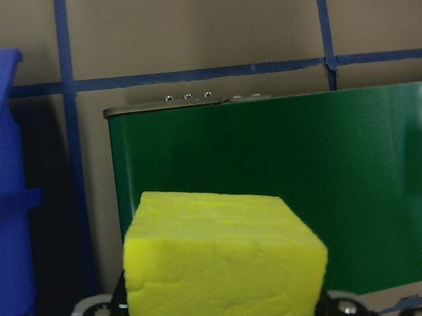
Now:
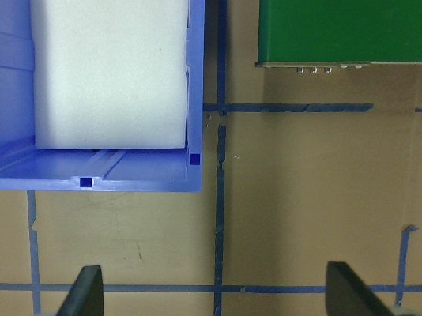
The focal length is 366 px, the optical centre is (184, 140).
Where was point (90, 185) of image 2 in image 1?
out of view
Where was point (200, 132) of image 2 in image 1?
out of view
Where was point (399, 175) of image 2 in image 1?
out of view
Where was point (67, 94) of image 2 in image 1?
out of view
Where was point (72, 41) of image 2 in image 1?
out of view
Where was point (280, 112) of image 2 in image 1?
out of view
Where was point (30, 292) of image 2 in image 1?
out of view
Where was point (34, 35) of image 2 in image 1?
out of view
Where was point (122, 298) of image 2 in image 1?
out of view
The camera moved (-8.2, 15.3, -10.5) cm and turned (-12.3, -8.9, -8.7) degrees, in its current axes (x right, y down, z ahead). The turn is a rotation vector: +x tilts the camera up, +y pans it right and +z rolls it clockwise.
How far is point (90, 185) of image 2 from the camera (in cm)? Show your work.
Match in image 1: out of view, so can't triangulate
Estimated depth ≈ 31.7 cm
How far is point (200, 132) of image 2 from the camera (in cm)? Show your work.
Match in image 1: out of view, so can't triangulate
Estimated depth ≈ 31.4 cm
